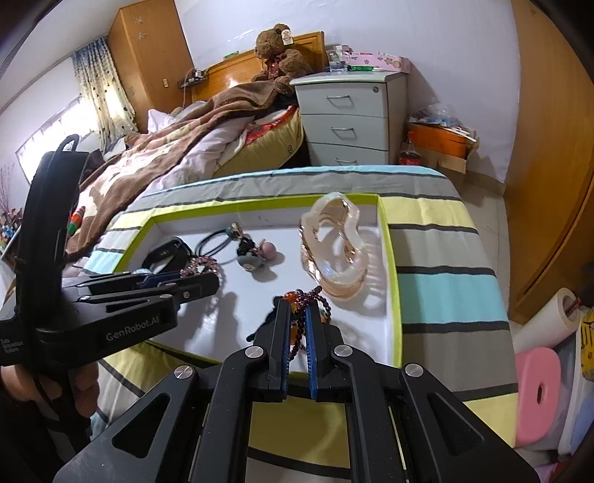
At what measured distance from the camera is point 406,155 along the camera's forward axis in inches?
33.35

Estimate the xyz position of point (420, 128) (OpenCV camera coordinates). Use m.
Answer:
(0.563, -0.546, 0.813)

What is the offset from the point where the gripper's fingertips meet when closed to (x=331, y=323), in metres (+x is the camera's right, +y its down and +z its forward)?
(0.024, 0.016, 0.026)

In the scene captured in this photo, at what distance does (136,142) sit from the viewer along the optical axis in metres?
1.435

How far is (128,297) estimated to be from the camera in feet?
0.346

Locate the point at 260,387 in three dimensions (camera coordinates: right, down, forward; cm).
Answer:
(-1.1, 4.5, 6.4)

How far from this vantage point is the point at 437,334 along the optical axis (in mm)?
130

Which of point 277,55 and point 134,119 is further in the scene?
point 134,119

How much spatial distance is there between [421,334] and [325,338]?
9.1 cm

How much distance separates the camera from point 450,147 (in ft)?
2.544

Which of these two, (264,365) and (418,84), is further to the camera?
(418,84)

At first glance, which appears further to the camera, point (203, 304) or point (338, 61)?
point (338, 61)

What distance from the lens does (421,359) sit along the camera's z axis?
122 millimetres

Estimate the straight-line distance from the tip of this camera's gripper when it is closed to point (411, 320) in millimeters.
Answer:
83

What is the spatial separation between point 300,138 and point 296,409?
1025 mm

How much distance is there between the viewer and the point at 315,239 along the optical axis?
6.36 inches

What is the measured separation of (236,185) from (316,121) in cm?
73.1

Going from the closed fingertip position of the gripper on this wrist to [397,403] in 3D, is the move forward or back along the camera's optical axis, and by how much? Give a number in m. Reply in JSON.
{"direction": "back", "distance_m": 0.071}

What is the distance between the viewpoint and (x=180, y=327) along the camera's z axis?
0.174m

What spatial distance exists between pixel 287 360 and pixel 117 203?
0.753 meters

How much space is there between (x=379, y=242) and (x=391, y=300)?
0.244 ft

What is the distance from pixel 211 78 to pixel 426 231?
2.086 metres

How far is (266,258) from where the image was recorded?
0.198m

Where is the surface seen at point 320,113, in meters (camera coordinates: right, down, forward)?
(0.102, -0.565, 0.824)

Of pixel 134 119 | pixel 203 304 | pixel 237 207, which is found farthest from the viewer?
pixel 134 119

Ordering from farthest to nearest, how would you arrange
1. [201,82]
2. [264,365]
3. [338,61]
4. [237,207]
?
[201,82]
[338,61]
[237,207]
[264,365]

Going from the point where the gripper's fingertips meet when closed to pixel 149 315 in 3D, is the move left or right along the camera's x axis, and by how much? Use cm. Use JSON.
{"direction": "left", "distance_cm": 7.5}
